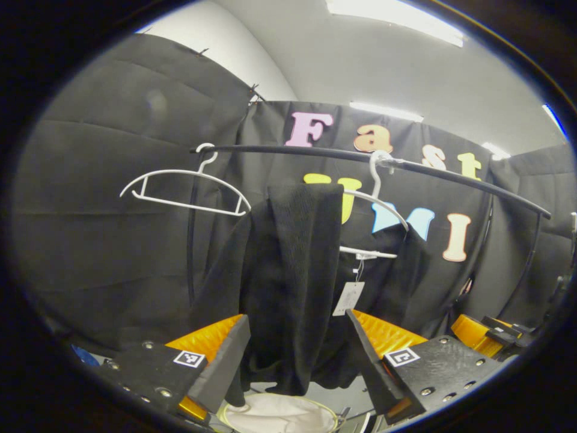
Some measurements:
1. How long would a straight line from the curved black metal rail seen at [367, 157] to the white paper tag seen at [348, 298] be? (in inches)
13.0
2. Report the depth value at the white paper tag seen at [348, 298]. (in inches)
14.2
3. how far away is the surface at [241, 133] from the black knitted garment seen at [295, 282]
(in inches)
56.7
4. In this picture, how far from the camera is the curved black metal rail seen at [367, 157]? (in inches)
12.9
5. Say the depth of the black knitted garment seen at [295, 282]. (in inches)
9.1
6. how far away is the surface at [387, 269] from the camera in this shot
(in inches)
14.0
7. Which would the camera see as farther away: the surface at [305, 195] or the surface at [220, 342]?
surface at [305, 195]
